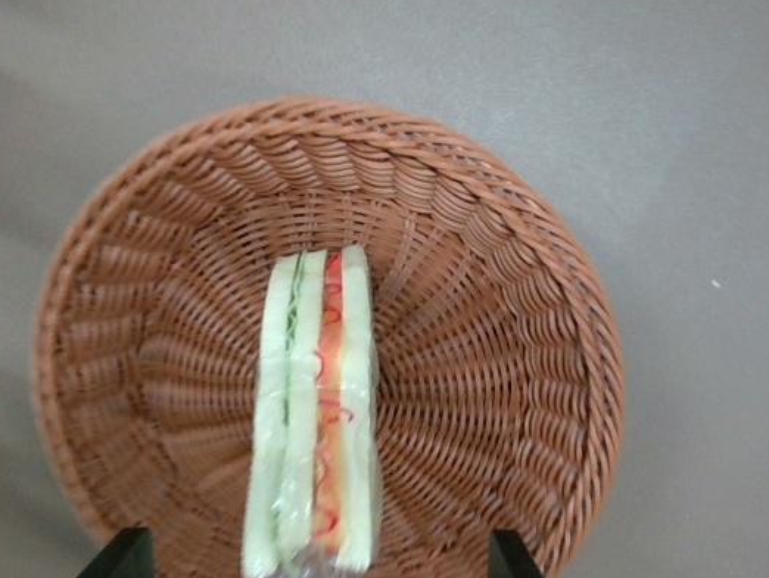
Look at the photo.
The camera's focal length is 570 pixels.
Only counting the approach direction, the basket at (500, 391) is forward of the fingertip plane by six inches.
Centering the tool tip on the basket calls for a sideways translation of three inches right.
